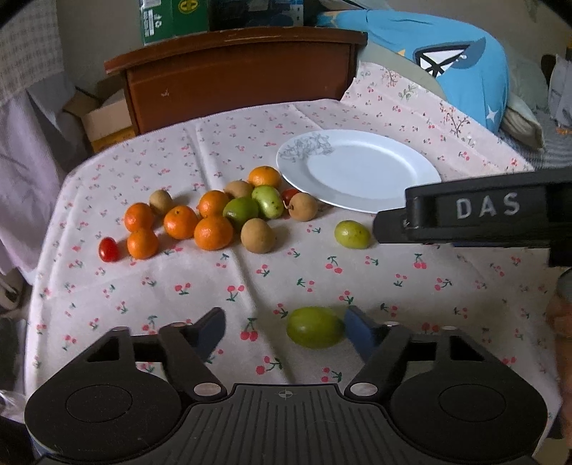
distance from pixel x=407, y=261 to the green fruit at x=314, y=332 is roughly 117 millimetres
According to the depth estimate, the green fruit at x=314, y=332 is 151 millimetres from the camera.
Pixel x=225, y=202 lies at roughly 245 millimetres from the camera.
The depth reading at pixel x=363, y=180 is 297 millimetres.
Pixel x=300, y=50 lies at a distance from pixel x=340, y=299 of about 465 millimetres.
